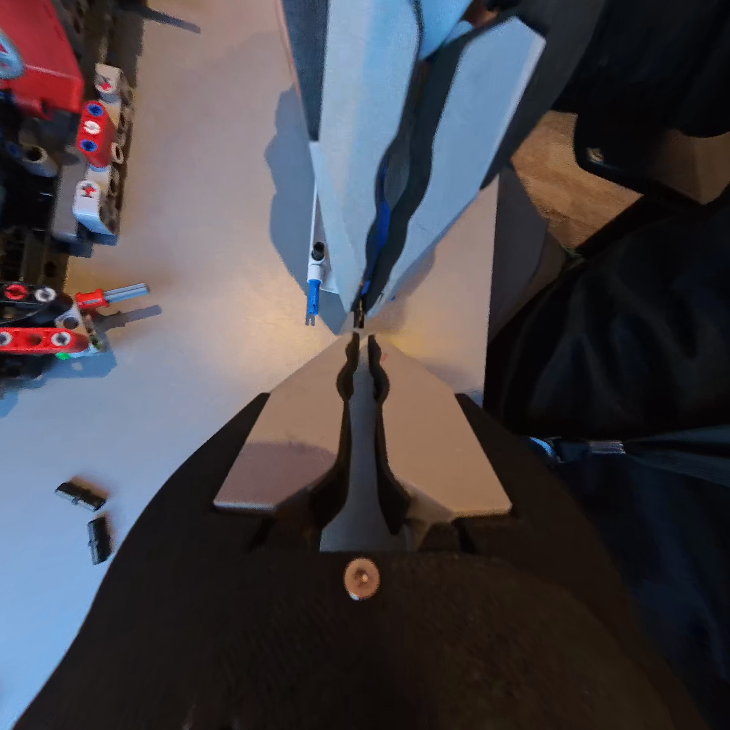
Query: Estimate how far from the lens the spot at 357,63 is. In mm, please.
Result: It's roughly 86 millimeters from the lens.
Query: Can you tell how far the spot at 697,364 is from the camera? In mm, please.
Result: 152 millimeters or so.
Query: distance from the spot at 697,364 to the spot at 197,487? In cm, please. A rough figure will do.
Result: ~22 centimeters
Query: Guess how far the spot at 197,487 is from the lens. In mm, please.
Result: It's roughly 68 millimeters from the lens.
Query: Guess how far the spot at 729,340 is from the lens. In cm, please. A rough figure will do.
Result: About 15 centimeters from the camera.
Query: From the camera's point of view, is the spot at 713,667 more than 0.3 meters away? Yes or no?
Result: No.
